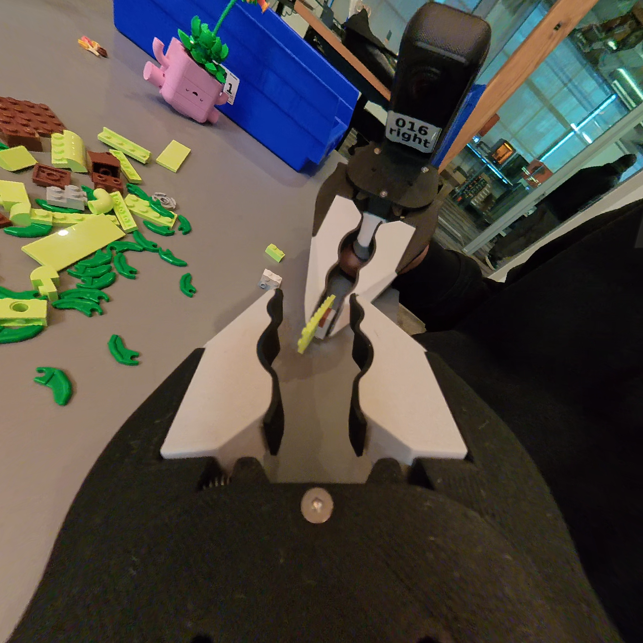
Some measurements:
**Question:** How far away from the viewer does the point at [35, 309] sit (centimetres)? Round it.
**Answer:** about 12 cm

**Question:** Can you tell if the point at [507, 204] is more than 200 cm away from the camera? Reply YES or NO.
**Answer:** YES

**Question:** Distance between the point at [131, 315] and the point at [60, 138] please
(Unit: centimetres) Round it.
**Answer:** about 14 cm

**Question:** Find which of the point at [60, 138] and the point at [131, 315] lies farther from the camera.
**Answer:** the point at [60, 138]

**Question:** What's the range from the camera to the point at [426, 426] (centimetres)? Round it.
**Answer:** about 7 cm

